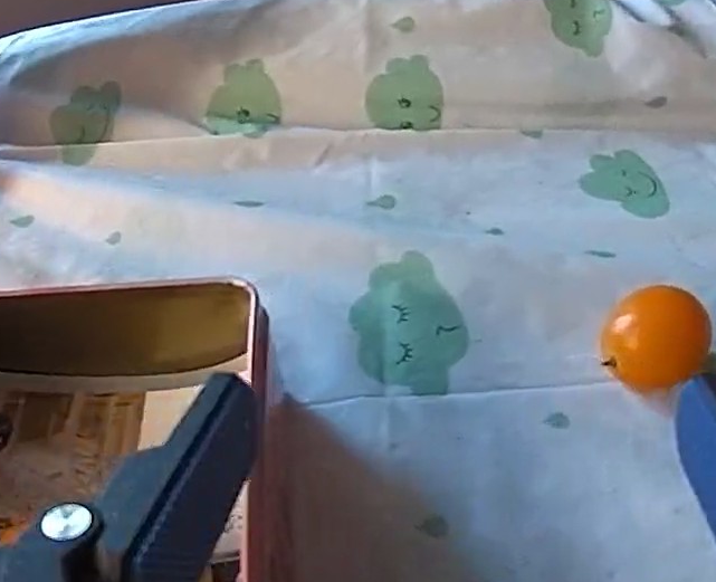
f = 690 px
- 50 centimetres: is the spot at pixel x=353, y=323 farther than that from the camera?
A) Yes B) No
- B) No
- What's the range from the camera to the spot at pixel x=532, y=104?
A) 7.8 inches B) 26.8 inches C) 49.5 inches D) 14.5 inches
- D) 14.5 inches
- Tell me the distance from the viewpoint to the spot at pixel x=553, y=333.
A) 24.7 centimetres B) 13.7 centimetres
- A) 24.7 centimetres
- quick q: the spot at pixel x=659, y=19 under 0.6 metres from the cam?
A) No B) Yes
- B) Yes
